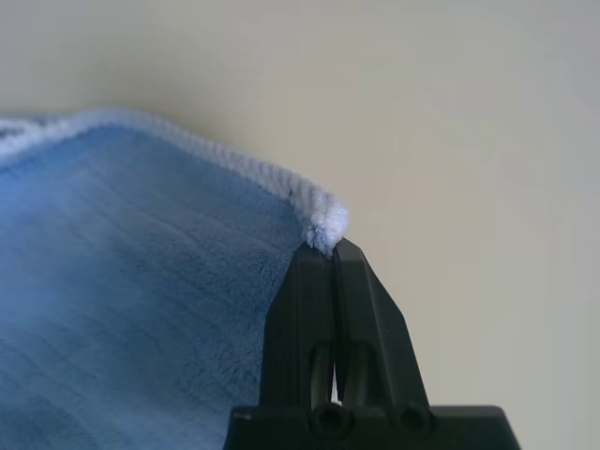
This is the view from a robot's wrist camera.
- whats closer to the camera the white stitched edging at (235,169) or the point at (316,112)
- the white stitched edging at (235,169)
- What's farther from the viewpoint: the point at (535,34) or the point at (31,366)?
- the point at (535,34)
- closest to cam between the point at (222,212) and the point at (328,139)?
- the point at (222,212)
